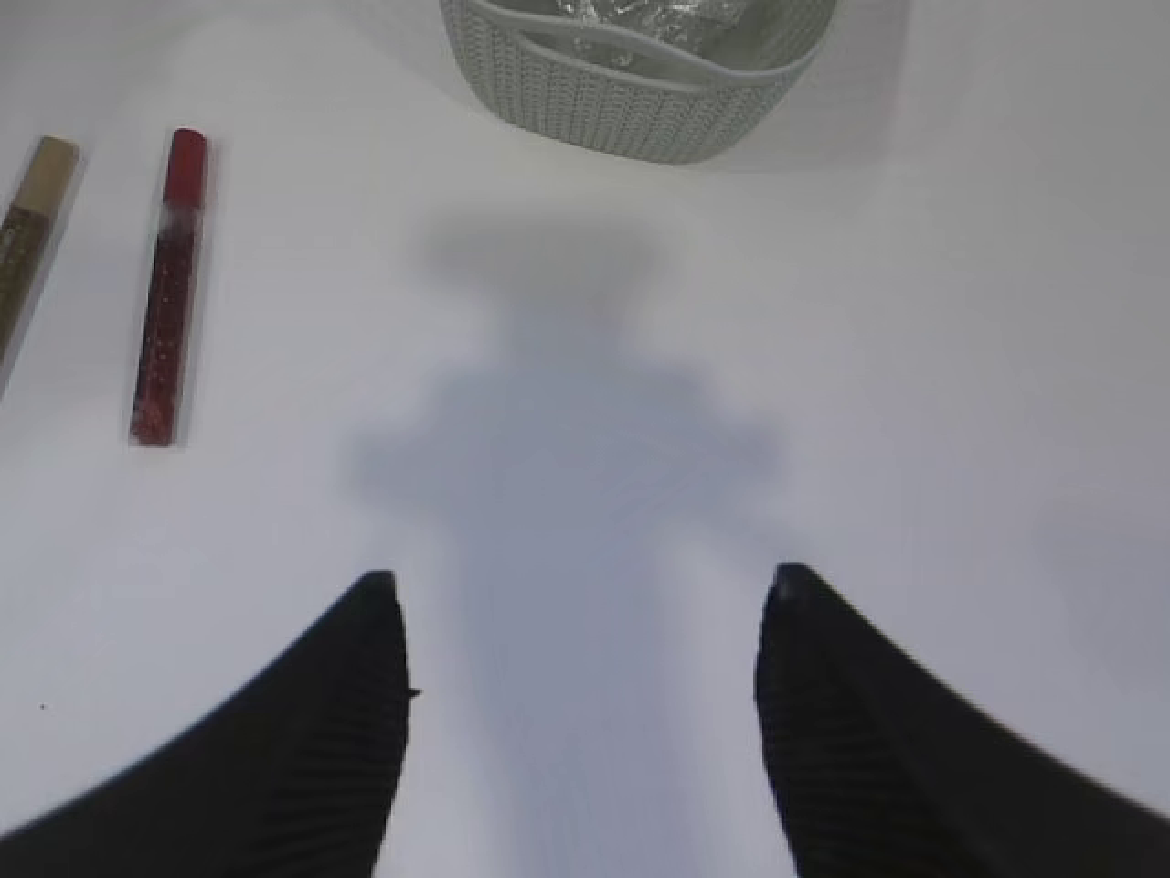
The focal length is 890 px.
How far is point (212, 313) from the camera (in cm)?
36.2
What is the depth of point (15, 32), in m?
0.380
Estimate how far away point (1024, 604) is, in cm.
37.5
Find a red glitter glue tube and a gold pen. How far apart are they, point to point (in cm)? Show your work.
Red glitter glue tube: pixel (176, 246), depth ≈ 35.9 cm
Gold pen: pixel (26, 229), depth ≈ 35.0 cm
Offset across the image ≈ 5.4 cm
Depth offset = 35.9 − 35.0 = 0.9 cm
Distance = √(offset across the image² + depth offset²) = √(5.4² + 0.9²) = 5.5 cm
